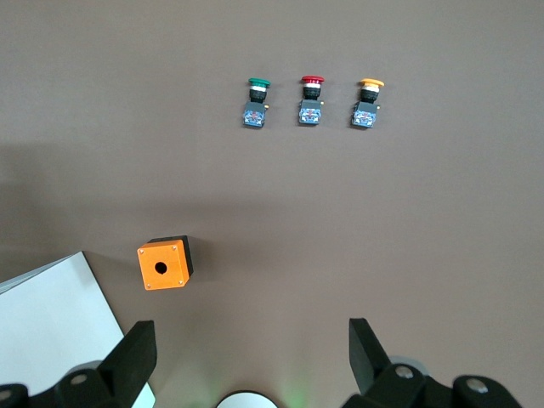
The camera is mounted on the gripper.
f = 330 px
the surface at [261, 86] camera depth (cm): 55.0
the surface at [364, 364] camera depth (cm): 12.4
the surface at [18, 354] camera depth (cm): 43.7
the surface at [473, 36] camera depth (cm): 55.0
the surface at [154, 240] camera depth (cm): 62.8
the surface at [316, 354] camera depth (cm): 66.7
